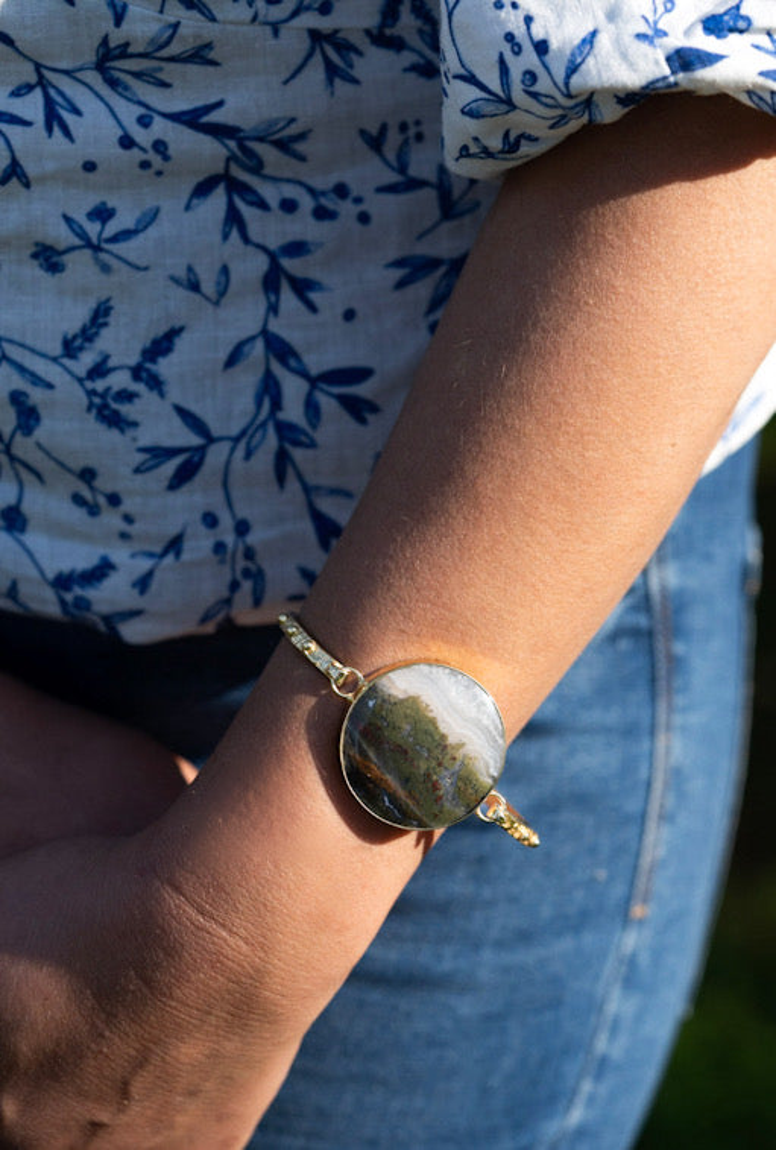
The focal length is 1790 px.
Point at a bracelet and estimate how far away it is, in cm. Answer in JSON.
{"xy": [418, 743], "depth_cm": 34.3}
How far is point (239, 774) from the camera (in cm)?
34.2
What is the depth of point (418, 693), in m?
0.34
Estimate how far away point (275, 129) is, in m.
0.36
